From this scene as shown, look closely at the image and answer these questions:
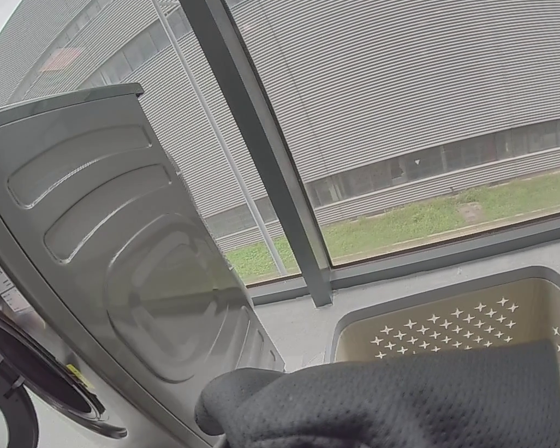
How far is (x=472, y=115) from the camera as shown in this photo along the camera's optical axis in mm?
770

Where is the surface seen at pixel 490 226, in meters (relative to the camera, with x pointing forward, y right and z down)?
(0.906, 0.771, -0.014)

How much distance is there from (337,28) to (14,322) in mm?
1010

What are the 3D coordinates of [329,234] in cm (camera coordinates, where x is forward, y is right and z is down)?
(105.1, 18.6, 3.8)

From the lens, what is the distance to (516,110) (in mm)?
726

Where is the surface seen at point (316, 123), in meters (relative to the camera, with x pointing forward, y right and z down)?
(0.883, 0.114, -0.318)

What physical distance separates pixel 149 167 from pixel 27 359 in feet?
1.83

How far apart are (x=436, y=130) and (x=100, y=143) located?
2.921 feet

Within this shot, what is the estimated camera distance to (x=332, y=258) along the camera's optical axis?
109.3cm

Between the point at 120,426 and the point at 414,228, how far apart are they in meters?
1.05

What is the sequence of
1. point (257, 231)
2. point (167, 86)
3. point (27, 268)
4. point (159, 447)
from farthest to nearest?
point (257, 231) → point (167, 86) → point (159, 447) → point (27, 268)

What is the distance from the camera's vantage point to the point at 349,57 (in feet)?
2.54

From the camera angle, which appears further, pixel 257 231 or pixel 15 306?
pixel 257 231

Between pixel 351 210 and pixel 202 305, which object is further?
pixel 351 210

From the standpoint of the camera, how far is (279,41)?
786mm

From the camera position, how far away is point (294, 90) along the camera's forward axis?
0.85m

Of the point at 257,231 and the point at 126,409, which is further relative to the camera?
the point at 257,231

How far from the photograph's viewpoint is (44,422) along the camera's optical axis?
0.89 metres

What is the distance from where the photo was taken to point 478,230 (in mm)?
921

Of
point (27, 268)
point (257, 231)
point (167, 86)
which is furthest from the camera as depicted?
point (257, 231)

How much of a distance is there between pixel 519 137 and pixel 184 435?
1.20 m

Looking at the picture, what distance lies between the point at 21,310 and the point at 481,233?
1.24 metres

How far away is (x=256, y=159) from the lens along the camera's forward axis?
806 millimetres
